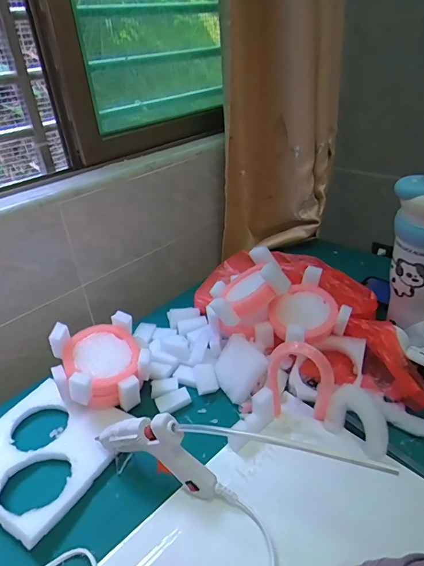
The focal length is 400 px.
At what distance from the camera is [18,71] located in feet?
2.267

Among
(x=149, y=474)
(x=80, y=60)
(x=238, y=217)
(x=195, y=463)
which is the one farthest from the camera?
(x=238, y=217)

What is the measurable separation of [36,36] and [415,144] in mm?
719

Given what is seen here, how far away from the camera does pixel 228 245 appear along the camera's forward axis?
1.134 metres

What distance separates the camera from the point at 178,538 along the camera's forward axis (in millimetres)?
408

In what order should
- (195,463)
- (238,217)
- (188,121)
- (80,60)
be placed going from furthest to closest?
(238,217) → (188,121) → (80,60) → (195,463)

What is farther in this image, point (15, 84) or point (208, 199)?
point (208, 199)

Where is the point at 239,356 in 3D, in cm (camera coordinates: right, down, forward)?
(4.0, 10.5, 57.0)

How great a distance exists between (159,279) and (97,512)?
0.536 meters

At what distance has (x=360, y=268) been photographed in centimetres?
88.0

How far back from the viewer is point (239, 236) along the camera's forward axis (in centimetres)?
110.6

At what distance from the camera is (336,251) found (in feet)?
3.001

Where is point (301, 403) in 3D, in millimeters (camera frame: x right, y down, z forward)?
(123, 165, 545)

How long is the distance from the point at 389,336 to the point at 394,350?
30 millimetres

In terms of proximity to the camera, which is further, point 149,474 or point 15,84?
point 15,84

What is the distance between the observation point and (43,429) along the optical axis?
552 millimetres

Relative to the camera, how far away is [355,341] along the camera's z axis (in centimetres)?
56.5

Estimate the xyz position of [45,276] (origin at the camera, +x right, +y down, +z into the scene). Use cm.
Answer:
(-30.7, -1.2, 73.1)

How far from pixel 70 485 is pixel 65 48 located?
26.38 inches

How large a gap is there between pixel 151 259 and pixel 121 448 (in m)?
0.493

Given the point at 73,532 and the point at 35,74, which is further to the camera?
the point at 35,74

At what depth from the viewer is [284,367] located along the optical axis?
0.584 m

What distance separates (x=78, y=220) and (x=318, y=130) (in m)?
0.512
